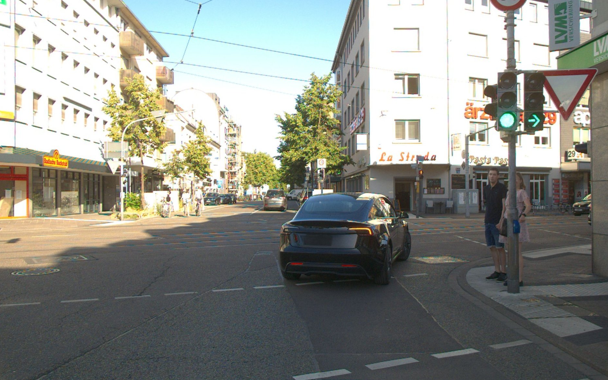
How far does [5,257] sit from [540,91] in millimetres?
11293

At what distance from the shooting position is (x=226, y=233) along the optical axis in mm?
18353

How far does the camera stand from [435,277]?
911cm

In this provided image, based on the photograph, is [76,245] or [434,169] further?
[434,169]

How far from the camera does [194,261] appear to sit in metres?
10.7

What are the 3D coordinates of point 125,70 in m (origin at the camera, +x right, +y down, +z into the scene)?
(-14.80, -9.43, 43.63)

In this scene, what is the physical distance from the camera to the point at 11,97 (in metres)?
26.6

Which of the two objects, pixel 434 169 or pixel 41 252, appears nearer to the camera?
pixel 41 252

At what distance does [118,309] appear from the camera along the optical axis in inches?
263

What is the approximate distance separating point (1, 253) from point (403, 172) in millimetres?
28340

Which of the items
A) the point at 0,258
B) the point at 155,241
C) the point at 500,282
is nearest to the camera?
the point at 500,282

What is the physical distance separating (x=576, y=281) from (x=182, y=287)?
6118 millimetres

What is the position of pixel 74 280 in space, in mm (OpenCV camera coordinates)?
(-3743, 1405, 8578)

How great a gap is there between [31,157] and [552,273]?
24087 mm

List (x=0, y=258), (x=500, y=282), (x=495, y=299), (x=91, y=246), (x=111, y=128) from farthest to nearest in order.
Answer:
1. (x=111, y=128)
2. (x=91, y=246)
3. (x=0, y=258)
4. (x=500, y=282)
5. (x=495, y=299)

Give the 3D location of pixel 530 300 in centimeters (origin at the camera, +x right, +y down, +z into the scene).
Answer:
(301, 140, 695)

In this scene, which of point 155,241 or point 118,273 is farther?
point 155,241

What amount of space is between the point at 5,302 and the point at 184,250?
592 centimetres

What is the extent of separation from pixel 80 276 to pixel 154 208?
91.2 feet

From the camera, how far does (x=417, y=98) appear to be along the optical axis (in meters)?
36.9

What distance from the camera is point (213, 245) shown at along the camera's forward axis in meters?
14.2

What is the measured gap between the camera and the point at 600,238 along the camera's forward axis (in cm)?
894

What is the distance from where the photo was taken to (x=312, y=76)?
39.9 m
